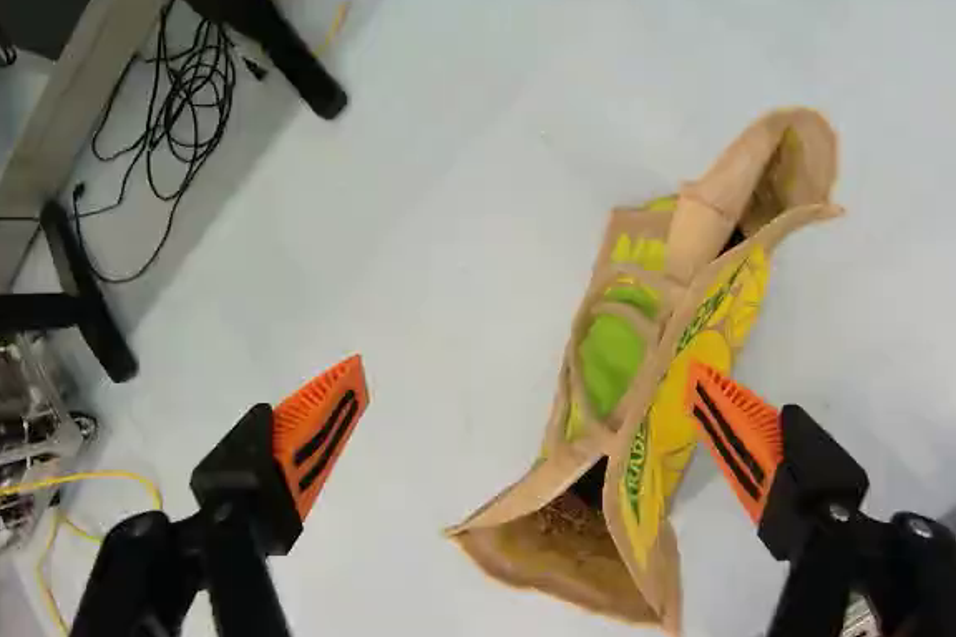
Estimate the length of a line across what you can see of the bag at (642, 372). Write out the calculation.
Real size ≈ 39.3 cm
Opposite edges: (557, 595), (730, 146)
Apparent size = √((730 − 557)² + (595 − 146)²) = 481 px
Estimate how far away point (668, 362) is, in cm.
33.3
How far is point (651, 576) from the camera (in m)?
0.33
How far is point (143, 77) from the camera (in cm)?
95.9
